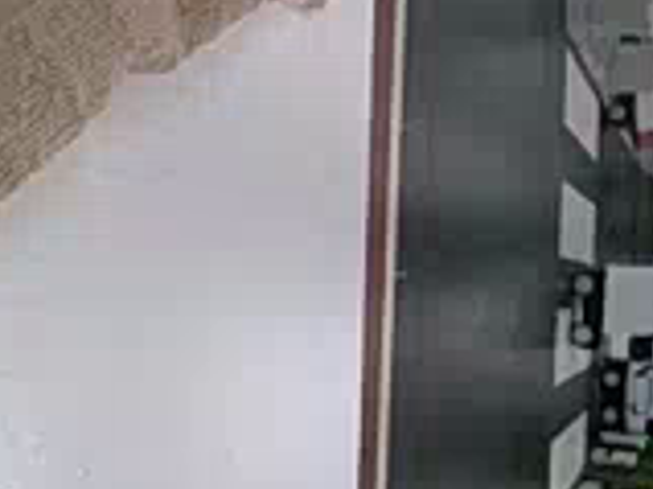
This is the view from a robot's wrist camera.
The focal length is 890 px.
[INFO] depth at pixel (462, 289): 3.98 m
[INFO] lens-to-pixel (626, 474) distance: 8.15 m
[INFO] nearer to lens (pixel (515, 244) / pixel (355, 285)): Pixel (355, 285)
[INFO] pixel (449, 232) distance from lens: 3.78 m
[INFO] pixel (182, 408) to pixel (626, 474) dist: 8.51 m
